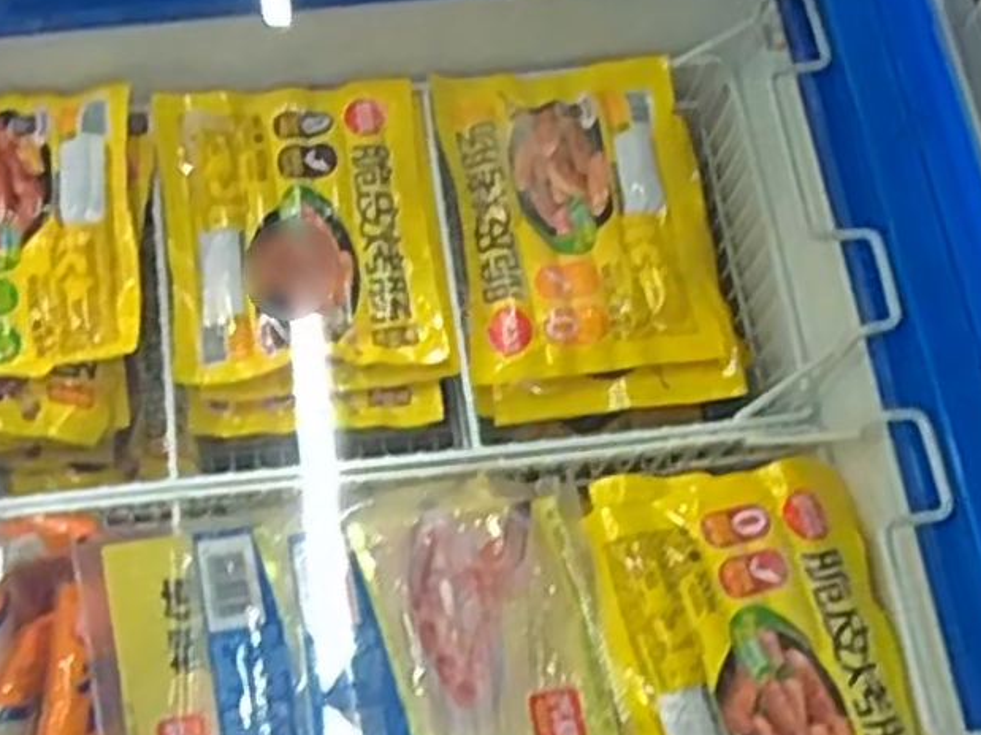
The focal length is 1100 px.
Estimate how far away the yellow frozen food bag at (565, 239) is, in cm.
74.9
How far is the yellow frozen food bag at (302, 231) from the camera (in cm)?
72.8
